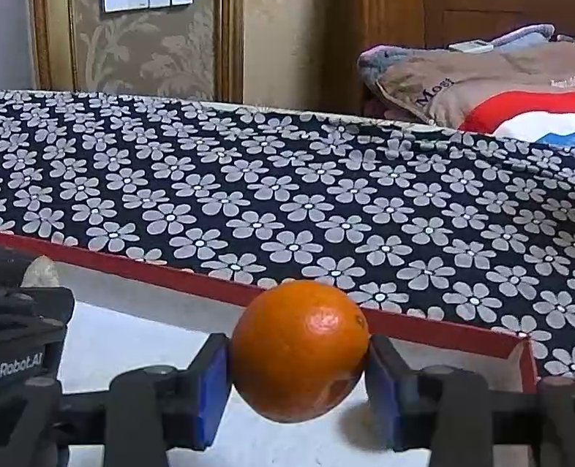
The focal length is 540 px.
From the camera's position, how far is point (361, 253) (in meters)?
0.363

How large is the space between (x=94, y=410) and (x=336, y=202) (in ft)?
1.140

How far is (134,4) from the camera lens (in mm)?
908

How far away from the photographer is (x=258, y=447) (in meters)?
0.229

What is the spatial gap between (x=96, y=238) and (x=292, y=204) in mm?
148

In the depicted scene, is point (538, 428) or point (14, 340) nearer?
point (538, 428)

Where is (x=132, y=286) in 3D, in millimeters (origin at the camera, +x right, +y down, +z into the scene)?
(-83, 28, 284)

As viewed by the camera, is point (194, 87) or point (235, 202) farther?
point (194, 87)

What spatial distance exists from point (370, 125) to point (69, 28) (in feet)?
2.079

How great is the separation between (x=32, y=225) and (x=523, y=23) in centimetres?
143.4

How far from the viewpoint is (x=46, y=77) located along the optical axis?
2.893 feet

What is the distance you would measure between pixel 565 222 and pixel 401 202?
0.141 metres

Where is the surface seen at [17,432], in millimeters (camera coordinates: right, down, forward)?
(-40, 30, 71)

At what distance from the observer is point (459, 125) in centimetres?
91.4

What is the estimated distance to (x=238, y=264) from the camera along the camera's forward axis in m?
0.350

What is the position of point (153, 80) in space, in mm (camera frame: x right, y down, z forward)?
(-261, -296, 1010)

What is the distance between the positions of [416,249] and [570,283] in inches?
4.44

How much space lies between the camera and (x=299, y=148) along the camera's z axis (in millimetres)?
498

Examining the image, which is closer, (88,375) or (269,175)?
(88,375)

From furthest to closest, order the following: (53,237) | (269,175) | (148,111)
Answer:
(148,111) → (269,175) → (53,237)

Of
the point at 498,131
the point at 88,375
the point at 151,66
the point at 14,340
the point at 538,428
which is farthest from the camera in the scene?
the point at 151,66

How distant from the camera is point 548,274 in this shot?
1.144 feet

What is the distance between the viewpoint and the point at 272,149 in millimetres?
494
